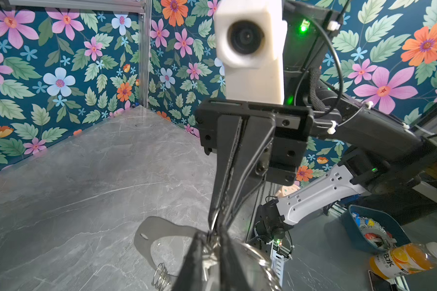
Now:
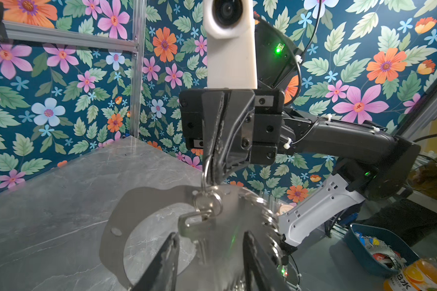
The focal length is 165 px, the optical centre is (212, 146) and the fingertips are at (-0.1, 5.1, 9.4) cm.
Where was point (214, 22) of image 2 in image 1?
[229, 50]
